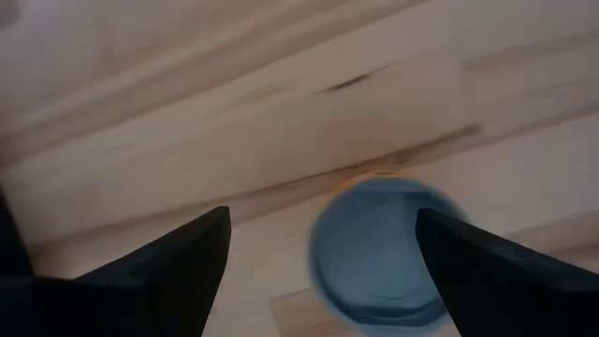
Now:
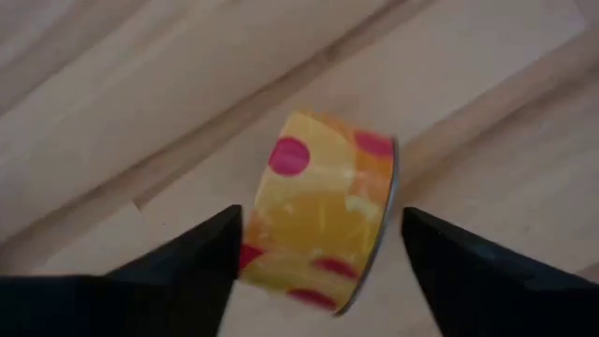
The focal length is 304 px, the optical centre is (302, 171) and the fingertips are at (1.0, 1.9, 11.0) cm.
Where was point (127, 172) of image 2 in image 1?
[196, 206]
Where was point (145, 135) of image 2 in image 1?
[222, 181]
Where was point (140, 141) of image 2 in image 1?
[216, 185]
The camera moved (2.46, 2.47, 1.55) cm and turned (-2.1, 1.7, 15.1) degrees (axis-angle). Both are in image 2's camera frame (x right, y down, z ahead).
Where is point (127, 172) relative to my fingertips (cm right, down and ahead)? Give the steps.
Match in image 1: (196, 206)
Lens distortion: small
With the camera's turn undone = (196, 206) rotated by (2.1, -1.7, -15.1) degrees = (198, 223)
Parallax in x = 198 - 127 = 71 px
Pixels from centre = 198 - 302 = -104 px
Depth = (focal length · move right - pixels from centre · move ahead) / parallax = (304 · 2.46 - (-104) · 1.55) / 71 = (747.84 - (-161.2)) / 71 = 909.04 / 71 = 12.8 cm
Right of the camera = (x - centre x) · depth / focal length = (127 - 302) · 12.8 / 304 = -7.4 cm
Down from the camera = (y - centre y) · depth / focal length = (172 - 171) · 12.8 / 304 = 0.0 cm
From the fingertips = (right, down, depth) - fingertips = (-7.4, 0.0, 12.8) - (1.0, 1.9, 11.0) = (-8.4, -1.9, 1.8) cm
Between the fingers? no
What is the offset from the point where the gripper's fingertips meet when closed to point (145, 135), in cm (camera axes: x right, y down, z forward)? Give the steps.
Match in image 1: (222, 181)
Lens distortion: small
With the camera's turn undone = (222, 181) rotated by (2.1, -1.7, -15.1) degrees = (216, 192)
Parallax in x = 216 - 145 = 71 px
Pixels from centre = 216 - 302 = -86 px
Depth = (focal length · move right - pixels from centre · move ahead) / parallax = (304 · 2.46 - (-86) · 1.55) / 71 = (747.84 - (-133.3)) / 71 = 881.14 / 71 = 12.4 cm
Right of the camera = (x - centre x) · depth / focal length = (145 - 302) · 12.4 / 304 = -6.4 cm
Down from the camera = (y - centre y) · depth / focal length = (135 - 171) · 12.4 / 304 = -1.5 cm
From the fingertips = (right, down, depth) - fingertips = (-6.4, -1.5, 12.4) - (1.0, 1.9, 11.0) = (-7.4, -3.4, 1.4) cm
Between the fingers? no
